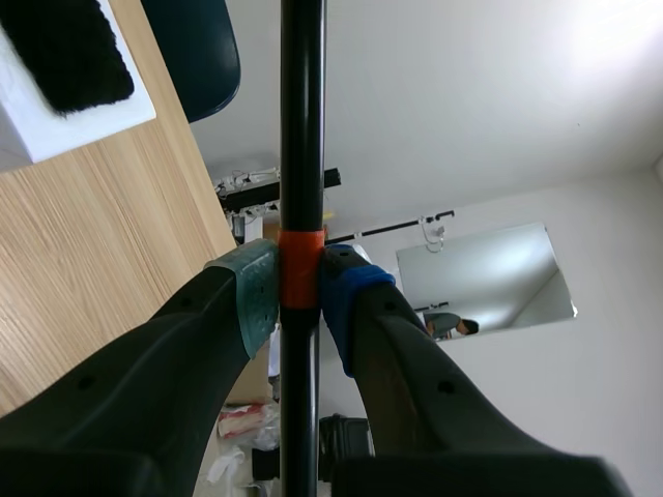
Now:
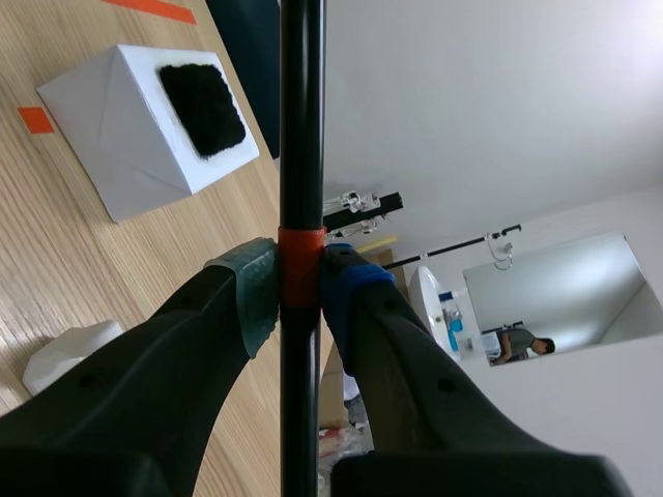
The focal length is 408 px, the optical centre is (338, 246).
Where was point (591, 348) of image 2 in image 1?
[507, 330]
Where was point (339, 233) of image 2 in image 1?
[272, 206]
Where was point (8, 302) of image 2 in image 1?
out of view
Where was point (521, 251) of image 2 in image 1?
[452, 235]
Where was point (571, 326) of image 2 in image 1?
[489, 308]
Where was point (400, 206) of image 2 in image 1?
[338, 183]
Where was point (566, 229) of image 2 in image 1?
[494, 216]
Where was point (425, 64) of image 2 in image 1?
[371, 36]
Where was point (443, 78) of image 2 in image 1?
[389, 53]
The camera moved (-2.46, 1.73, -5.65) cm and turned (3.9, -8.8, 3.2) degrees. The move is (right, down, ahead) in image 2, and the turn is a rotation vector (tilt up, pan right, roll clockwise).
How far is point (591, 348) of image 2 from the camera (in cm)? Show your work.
Match in image 1: (507, 330)
Lens distortion: small
With the camera's turn undone = (507, 330) rotated by (-3.9, 8.8, -3.2) degrees = (596, 355)
Parallax in y = 355 − 348 = 7 px, too small to triangulate
Depth ≈ 217.6 cm
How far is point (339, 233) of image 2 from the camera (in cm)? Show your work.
Match in image 1: (272, 206)
Lens distortion: small
With the camera's turn undone = (272, 206) rotated by (-3.9, 8.8, -3.2) degrees = (334, 236)
Parallax in x = 334 − 339 = -5 px, too small to triangulate
Depth ≈ 222.8 cm
